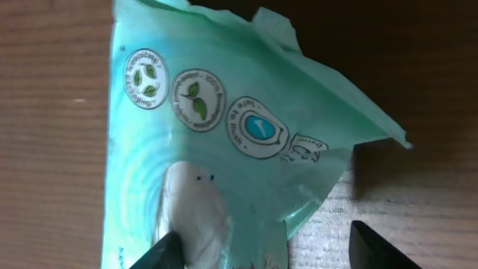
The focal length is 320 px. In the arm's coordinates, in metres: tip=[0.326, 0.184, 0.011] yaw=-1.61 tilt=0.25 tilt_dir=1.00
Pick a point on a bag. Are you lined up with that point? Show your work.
Bag: at (240, 120)
Spot straight below the gripper: (255, 254)
Error right in the picture: about -0.004 m
Error up in the picture: about 0.042 m
Picture right, in the arm's axes = (cos(yaw), sin(yaw)) = (cos(-1.61), sin(-1.61)) = (-0.039, -0.999)
Picture up, in the arm's axes = (-sin(yaw), cos(yaw)) = (0.999, -0.039)
Move = error right * picture right + error up * picture up = -0.004 * (-0.039, -0.999) + 0.042 * (0.999, -0.039) = (0.042, 0.002) m
New position = tip + move = (0.326, 0.184) + (0.042, 0.002) = (0.368, 0.186) m
Length of the move = sqrt(0.042^2 + 0.002^2) = 0.042 m
Lined up (within 0.02 m)? 0.042 >= 0.02, so no
